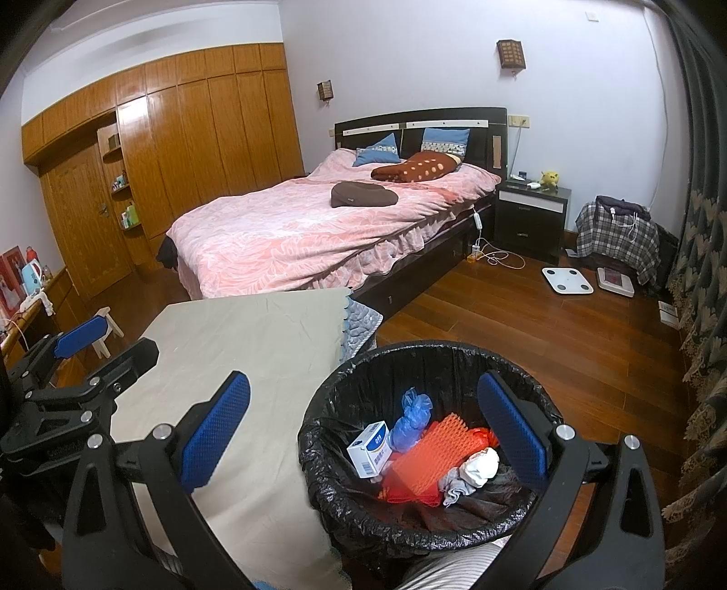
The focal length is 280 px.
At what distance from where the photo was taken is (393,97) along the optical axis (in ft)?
6.882

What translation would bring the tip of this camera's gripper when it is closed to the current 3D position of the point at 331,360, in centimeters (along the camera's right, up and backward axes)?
(-6.0, -7.2, -34.5)

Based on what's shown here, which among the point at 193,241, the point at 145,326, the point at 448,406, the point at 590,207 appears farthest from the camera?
the point at 145,326

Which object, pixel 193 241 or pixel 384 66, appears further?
pixel 384 66

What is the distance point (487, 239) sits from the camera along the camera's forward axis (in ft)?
5.877

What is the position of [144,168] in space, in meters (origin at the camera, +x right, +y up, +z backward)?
(-2.395, 1.405, -2.074)

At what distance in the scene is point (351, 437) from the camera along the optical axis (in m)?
0.378

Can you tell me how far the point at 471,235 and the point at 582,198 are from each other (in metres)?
0.935

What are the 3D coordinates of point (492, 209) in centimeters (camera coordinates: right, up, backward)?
(88.3, 61.0, -172.0)

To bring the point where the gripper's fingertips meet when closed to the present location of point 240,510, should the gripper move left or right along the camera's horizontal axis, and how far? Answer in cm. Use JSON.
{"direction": "left", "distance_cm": 15.4}

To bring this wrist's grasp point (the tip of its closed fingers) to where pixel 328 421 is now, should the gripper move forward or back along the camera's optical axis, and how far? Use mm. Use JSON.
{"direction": "forward", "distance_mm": 198}

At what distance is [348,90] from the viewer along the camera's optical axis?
2.381m

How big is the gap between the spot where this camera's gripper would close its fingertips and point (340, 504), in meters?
0.195

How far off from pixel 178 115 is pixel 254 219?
2.429 m

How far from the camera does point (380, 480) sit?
1.183ft

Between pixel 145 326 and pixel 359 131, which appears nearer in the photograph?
pixel 145 326

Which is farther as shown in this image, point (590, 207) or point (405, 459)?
point (590, 207)

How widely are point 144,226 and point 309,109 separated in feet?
8.014

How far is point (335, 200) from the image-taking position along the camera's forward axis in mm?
1301

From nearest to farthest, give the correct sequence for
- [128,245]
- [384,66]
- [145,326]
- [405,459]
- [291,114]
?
[405,459]
[145,326]
[384,66]
[128,245]
[291,114]

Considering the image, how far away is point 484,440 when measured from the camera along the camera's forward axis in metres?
0.364

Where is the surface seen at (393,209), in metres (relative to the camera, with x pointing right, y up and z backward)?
(0.126, 0.387, -1.187)

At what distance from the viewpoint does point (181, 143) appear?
2272 millimetres

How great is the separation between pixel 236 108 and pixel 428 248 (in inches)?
119.27

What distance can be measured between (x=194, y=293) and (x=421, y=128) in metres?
2.123

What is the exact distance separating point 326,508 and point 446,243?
4.726 ft

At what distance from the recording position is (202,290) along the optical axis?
802 mm
